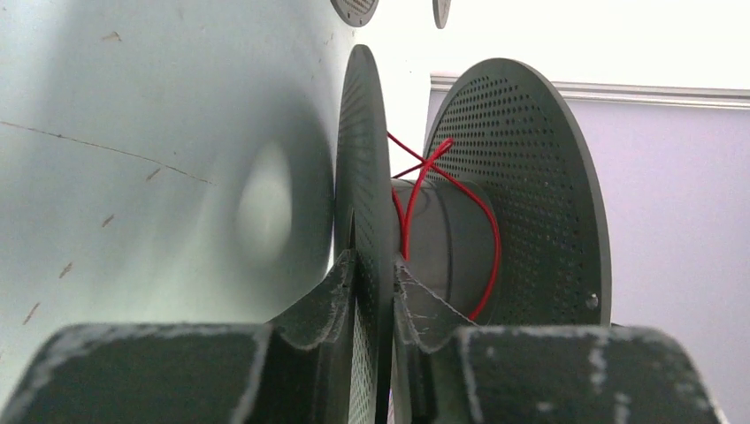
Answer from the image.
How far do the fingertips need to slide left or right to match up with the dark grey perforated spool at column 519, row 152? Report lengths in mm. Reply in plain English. Relative to the jaws, the side-to-side position of the dark grey perforated spool at column 519, row 152 is 73 millimetres to the right.
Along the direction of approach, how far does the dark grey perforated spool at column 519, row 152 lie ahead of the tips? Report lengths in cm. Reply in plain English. Projected onto the approach axis, the distance from the fingertips to the dark grey perforated spool at column 519, row 152 comes to 6.4 centimetres.
